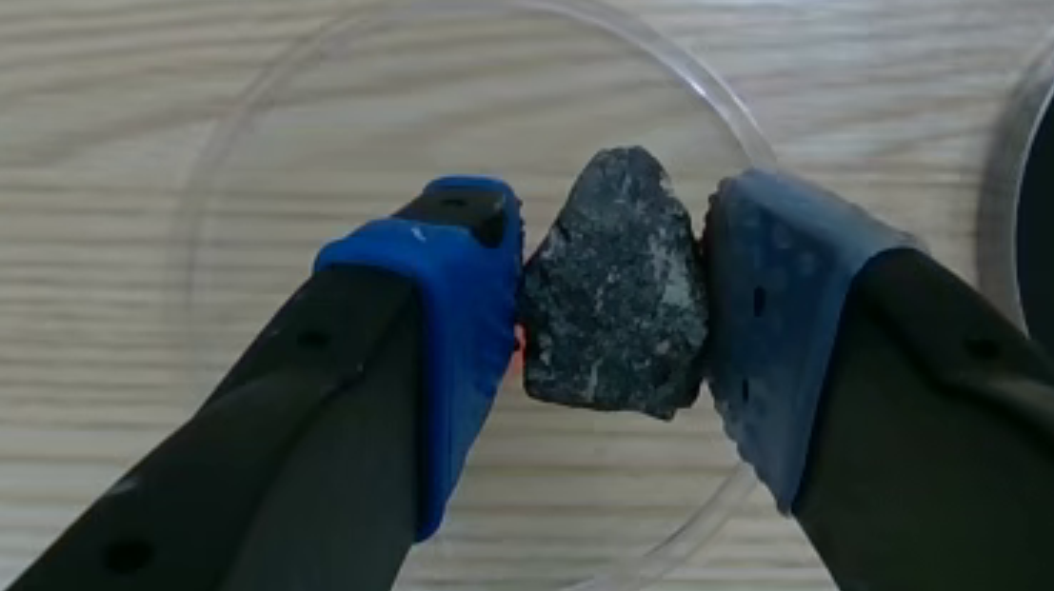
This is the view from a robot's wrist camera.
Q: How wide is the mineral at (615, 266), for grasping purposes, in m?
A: 0.022 m
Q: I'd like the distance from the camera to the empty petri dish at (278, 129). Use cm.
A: 17.0 cm
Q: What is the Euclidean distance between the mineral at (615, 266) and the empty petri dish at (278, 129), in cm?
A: 6.3 cm
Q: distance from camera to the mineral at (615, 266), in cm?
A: 13.4 cm
